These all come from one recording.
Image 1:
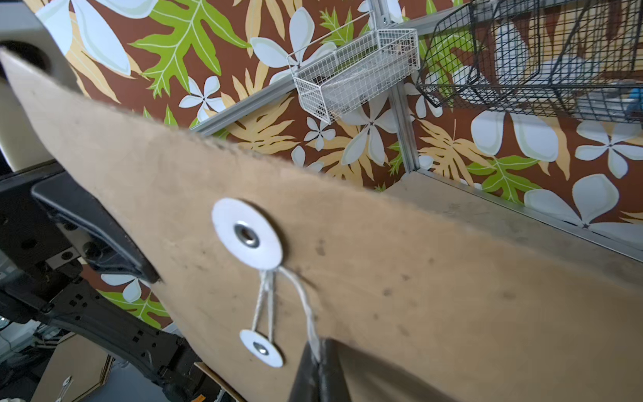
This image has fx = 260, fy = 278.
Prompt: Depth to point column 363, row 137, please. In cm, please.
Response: 82.4 cm

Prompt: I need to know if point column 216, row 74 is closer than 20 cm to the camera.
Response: no

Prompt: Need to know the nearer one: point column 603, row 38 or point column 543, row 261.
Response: point column 543, row 261

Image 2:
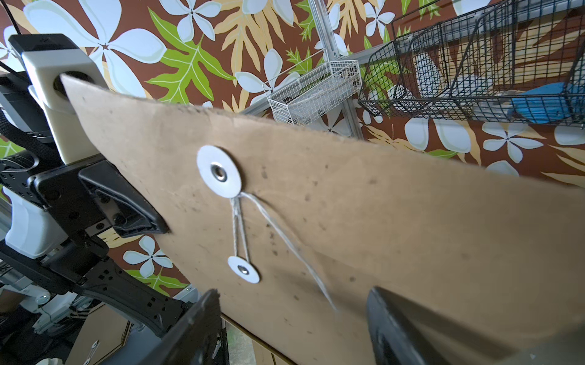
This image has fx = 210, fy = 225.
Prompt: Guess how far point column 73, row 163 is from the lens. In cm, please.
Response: 16.5 cm

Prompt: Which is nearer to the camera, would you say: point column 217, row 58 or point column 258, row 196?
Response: point column 258, row 196

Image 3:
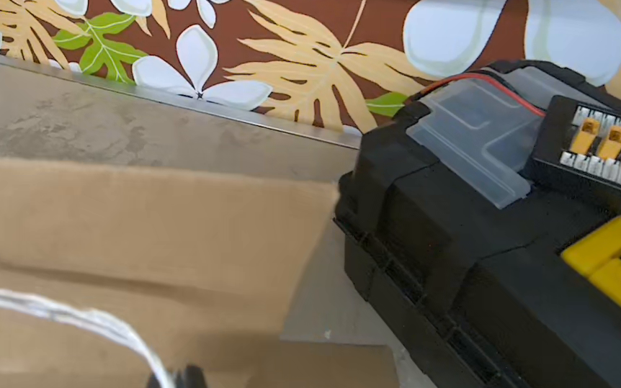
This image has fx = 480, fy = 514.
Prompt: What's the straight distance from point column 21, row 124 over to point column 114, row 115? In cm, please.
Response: 14.1 cm

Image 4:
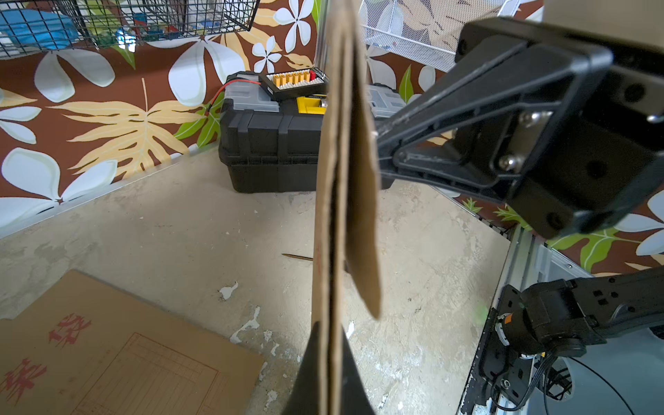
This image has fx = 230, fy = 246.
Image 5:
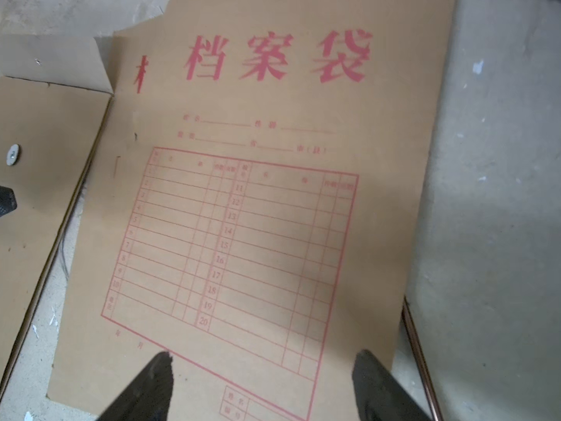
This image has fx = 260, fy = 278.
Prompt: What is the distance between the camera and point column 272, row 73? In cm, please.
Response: 20.6 cm

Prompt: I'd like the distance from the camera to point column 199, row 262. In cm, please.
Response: 18.9 cm

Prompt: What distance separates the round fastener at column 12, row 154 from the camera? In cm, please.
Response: 27.6 cm

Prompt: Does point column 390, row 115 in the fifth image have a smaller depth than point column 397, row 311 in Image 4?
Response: yes

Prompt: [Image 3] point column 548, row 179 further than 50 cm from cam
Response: no

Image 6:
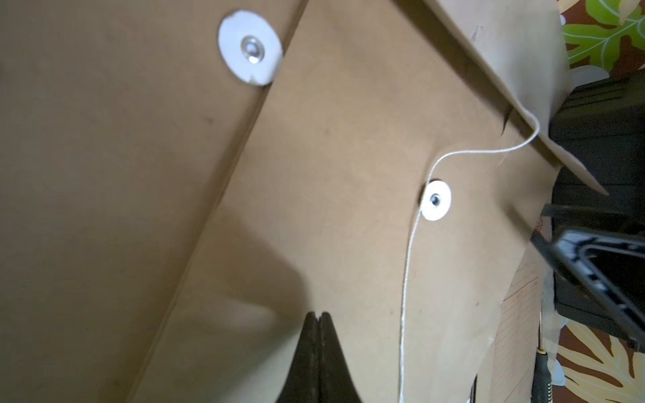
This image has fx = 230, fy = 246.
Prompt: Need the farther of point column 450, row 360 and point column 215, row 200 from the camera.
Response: point column 450, row 360

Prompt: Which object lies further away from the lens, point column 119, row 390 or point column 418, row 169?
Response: point column 418, row 169

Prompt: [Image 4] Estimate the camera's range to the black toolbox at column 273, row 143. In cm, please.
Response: 43.9 cm

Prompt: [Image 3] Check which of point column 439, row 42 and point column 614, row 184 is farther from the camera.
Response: point column 439, row 42

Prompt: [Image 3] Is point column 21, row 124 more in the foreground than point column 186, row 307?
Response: no

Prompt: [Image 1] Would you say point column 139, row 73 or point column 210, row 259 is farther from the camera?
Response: point column 139, row 73

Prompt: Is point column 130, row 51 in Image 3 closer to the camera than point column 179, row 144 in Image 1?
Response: no

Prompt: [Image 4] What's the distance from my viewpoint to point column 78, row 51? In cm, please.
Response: 36.9 cm

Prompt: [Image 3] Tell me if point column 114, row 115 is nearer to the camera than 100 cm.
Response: yes

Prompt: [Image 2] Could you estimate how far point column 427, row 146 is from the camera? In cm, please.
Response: 62.5 cm

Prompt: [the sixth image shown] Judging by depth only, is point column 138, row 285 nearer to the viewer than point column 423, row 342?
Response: yes

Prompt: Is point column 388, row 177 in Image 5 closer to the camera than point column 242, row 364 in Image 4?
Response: yes

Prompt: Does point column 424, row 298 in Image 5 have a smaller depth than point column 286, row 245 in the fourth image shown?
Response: yes

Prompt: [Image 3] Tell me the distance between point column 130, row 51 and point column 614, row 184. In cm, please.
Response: 58.1 cm

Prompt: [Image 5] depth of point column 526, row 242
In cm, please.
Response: 14.4 cm

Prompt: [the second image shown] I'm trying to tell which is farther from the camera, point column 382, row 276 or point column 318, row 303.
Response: point column 318, row 303

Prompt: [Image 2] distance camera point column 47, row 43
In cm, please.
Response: 13.5 cm

